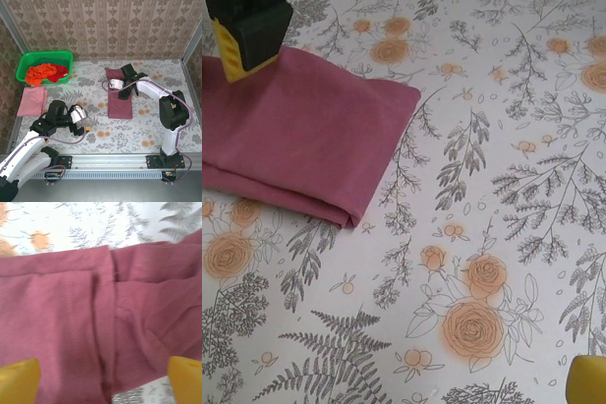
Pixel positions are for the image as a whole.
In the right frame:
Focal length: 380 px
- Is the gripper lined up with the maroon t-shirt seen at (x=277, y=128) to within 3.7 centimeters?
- No.
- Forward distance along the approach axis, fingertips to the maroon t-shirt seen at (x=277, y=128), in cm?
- 29.2 centimeters.
